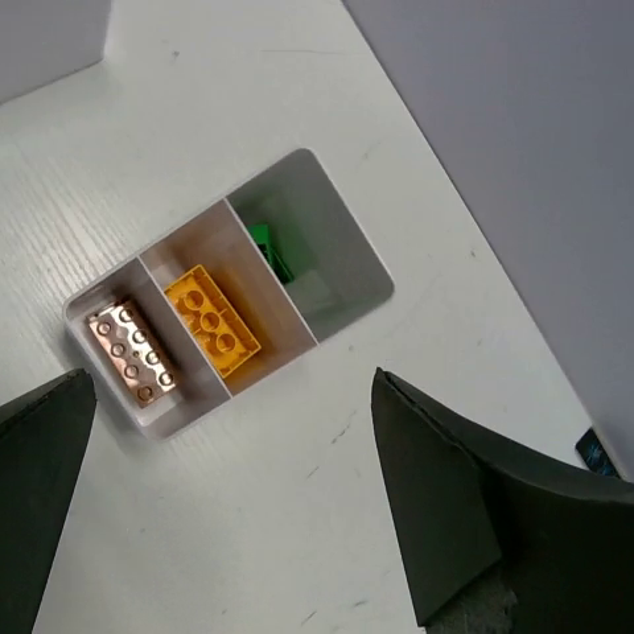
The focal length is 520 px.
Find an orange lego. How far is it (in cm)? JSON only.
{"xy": [202, 304], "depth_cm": 31.0}
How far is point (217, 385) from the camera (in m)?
0.287
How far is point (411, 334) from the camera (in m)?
0.436
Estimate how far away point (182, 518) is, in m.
0.355
